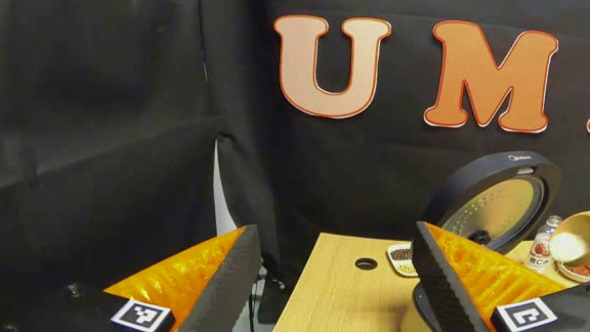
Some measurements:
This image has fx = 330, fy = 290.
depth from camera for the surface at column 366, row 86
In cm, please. Somewhere near 83.0 cm.
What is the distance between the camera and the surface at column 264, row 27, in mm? The depth is 879 mm.
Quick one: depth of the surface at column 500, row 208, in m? Somewhere near 0.439 m.
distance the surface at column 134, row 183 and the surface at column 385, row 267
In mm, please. 655 mm or so.
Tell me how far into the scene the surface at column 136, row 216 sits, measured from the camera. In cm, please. Looks like 71.4 cm.
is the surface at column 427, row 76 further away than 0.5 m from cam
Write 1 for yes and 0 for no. 1
